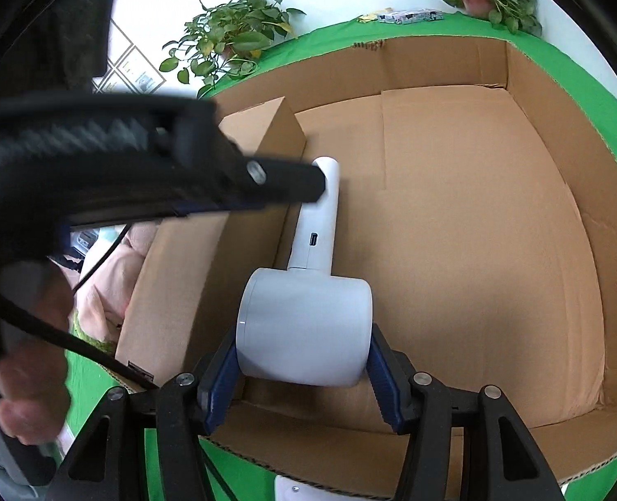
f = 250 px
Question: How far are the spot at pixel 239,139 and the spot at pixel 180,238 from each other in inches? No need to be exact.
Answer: Somewhere around 3 inches.

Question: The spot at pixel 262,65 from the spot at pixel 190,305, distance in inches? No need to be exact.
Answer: Looks like 30 inches.

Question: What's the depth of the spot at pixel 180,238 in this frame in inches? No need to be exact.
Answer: Approximately 5 inches.

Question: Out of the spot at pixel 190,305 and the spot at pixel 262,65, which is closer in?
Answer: The spot at pixel 190,305.

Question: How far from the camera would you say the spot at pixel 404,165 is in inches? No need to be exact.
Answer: The depth is 7 inches.

